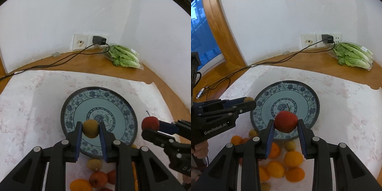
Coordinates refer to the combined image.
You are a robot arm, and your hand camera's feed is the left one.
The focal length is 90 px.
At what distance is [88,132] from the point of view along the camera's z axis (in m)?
0.108

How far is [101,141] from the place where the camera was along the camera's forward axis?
0.096 meters

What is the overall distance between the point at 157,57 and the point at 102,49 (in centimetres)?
38.6

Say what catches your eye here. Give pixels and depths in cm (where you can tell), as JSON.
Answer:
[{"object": "black cable", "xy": [47, 66]}, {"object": "apple", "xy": [150, 123], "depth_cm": 11.9}, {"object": "brownish-yellow kiwi", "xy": [90, 128], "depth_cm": 10.8}, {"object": "wall socket", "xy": [90, 41], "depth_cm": 45.5}, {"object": "blue patterned plate", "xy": [78, 103], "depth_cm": 21.4}, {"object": "white flowered cloth", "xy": [17, 118], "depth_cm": 15.0}]

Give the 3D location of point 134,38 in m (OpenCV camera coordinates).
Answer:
(0.292, -0.424, 0.547)

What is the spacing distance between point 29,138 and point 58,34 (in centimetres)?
39.3

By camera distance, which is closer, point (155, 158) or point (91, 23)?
point (155, 158)

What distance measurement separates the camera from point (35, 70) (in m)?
0.272

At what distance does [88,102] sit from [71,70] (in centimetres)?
15.6

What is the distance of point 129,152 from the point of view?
62 millimetres

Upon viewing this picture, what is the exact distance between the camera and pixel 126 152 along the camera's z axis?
6.2cm

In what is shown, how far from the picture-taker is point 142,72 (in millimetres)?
476

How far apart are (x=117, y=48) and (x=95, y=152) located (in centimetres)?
45.5

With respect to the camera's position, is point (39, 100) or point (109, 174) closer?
point (109, 174)

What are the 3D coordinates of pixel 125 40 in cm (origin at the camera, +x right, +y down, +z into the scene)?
(23.6, -43.0, 60.5)

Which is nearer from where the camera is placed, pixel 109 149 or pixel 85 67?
pixel 109 149

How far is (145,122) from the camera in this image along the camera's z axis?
4.89 inches

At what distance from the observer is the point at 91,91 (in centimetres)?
24.4
